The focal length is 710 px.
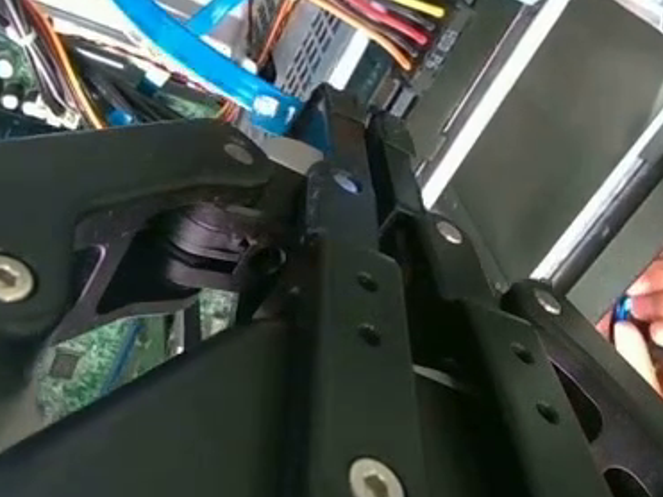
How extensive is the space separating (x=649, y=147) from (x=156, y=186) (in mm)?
148

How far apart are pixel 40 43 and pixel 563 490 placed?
227 mm

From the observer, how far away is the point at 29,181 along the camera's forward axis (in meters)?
0.081

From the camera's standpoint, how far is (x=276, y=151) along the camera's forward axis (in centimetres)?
12.3

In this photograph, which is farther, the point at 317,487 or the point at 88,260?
the point at 88,260

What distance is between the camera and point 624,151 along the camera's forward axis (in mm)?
203

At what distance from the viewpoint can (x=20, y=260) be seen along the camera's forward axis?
0.234 feet

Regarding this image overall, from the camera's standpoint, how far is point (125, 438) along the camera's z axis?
0.216 ft

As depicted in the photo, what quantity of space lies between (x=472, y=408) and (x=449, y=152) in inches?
4.65

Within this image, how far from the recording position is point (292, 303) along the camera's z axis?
0.091m

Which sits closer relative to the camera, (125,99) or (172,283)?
(172,283)

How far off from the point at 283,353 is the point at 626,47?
188 millimetres

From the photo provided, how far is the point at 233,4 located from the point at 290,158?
144mm

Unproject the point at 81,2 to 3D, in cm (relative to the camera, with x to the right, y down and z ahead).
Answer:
(-11.1, -10.9, 30.2)

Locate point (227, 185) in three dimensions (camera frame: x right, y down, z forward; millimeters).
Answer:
(-15, -9, 103)

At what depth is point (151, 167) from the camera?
0.311ft

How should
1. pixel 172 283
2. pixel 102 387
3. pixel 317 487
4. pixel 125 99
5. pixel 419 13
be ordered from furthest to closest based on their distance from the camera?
pixel 102 387
pixel 125 99
pixel 419 13
pixel 172 283
pixel 317 487

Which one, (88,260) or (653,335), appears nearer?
(88,260)

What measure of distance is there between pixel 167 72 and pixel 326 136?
0.496 ft

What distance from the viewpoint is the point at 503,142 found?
0.930 feet

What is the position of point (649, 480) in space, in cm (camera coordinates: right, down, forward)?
(4.3, 3.1, 10.0)

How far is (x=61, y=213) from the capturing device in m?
0.079

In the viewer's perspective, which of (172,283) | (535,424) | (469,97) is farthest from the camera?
(469,97)
